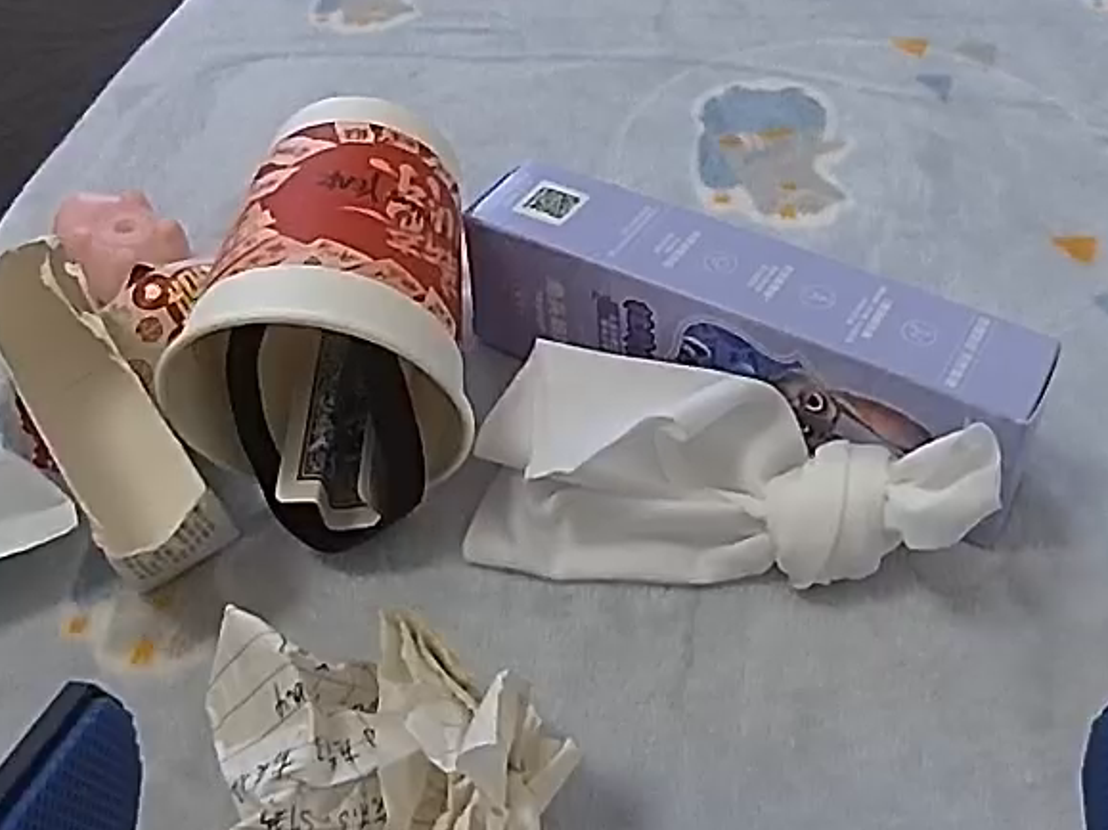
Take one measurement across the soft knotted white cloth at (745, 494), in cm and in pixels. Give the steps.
True size ≈ 11.3 cm
Endpoints: (478, 447), (966, 533)
Size in the image = √((966 - 478)² + (533 - 447)²) = 496 px
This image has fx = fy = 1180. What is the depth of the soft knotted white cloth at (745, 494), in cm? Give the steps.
Distance = focal length × true size / size in the image = 1180 × 11.3 / 496 = 26.9 cm
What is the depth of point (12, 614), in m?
0.26
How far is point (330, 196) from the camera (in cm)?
25.9
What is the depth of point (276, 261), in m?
0.24
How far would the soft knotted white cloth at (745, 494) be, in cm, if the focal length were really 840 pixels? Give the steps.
Distance = focal length × true size / size in the image = 840 × 11.3 / 496 = 19.1 cm
